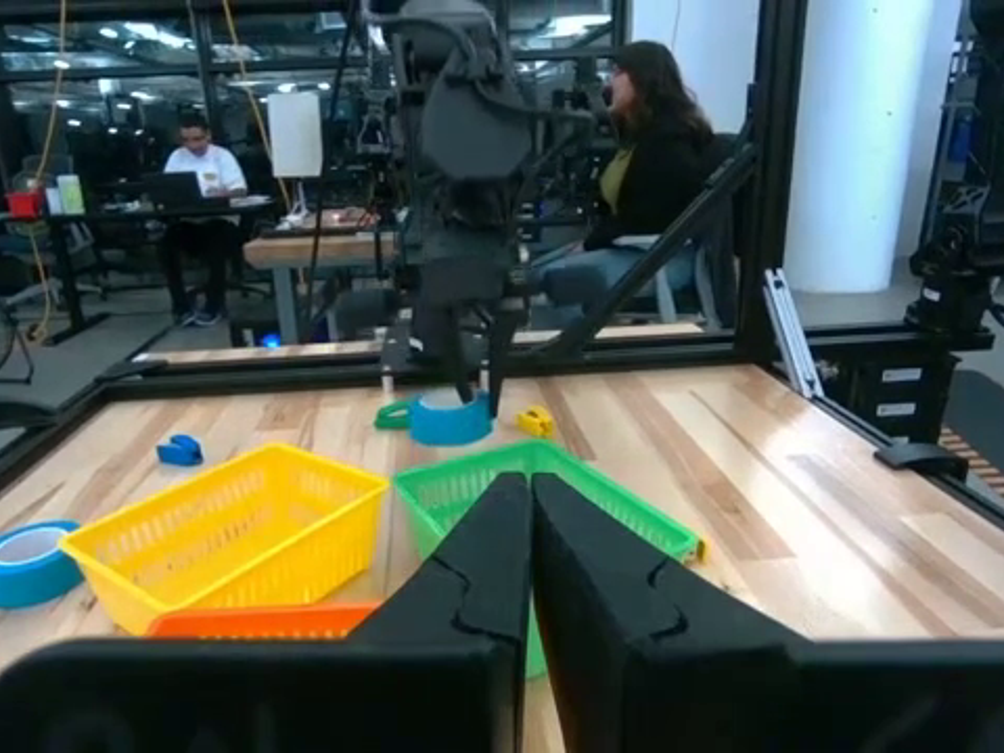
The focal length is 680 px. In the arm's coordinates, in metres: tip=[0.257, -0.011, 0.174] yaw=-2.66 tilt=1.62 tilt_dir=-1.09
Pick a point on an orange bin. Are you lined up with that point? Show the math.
Orange bin: pixel (327, 620)
Going straight down, the gripper lands: below the image
Error right in the image ≈ -0.078 m
Error up in the image ≈ 0.153 m
Image right, in the arm's axes = (cos(yaw), sin(yaw)) = (cos(-2.66), sin(-2.66)) = (-0.886, -0.463)
Image up, in the arm's axes = (-sin(yaw), cos(yaw)) = (0.463, -0.886)
Move = error right × image right + error up × image up = -0.078 × (-0.886, -0.463) + 0.153 × (0.463, -0.886) = (0.140, -0.099) m
Target = tip + move = (0.257, -0.011) + (0.140, -0.099) = (0.397, -0.110) m
Distance to move = √(0.140² + (-0.099)²) = 0.171 m
Lined up (within 0.02 m)? 0.171 ≥ 0.02, so no
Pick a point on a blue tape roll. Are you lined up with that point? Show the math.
Blue tape roll: pixel (30, 574)
Going straight down, the gripper lands: below the image
Error right in the image ≈ -0.278 m
Error up in the image ≈ 0.247 m
Image right, in the arm's axes = (cos(yaw), sin(yaw)) = (cos(-2.66), sin(-2.66)) = (-0.886, -0.463)
Image up, in the arm's axes = (-sin(yaw), cos(yaw)) = (0.463, -0.886)
Move = error right × image right + error up × image up = -0.278 × (-0.886, -0.463) + 0.247 × (0.463, -0.886) = (0.361, -0.090) m
Target = tip + move = (0.257, -0.011) + (0.361, -0.090) = (0.618, -0.101) m
Distance to move = √(0.361² + (-0.090)²) = 0.372 m
Lined up (within 0.02 m)? 0.372 ≥ 0.02, so no
